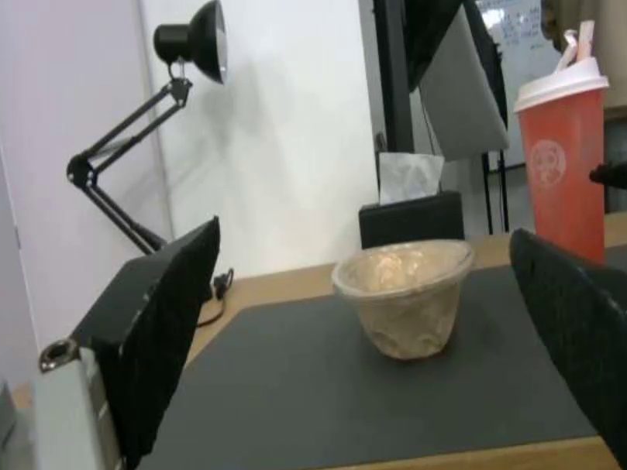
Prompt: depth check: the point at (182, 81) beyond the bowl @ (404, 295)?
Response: Yes

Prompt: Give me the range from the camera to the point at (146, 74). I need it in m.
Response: The depth is 0.932 metres.

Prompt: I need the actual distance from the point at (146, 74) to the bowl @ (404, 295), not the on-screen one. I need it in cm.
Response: It's about 85.2 centimetres.

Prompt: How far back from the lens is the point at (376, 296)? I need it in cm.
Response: About 31.5 centimetres from the camera.

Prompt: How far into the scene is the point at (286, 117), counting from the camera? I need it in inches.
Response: Close to 35.9 inches.

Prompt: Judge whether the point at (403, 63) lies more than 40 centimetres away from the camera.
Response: Yes

